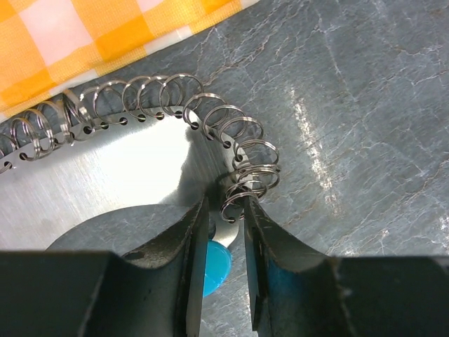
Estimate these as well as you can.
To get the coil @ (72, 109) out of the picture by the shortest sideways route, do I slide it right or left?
left
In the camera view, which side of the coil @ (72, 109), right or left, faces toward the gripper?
right
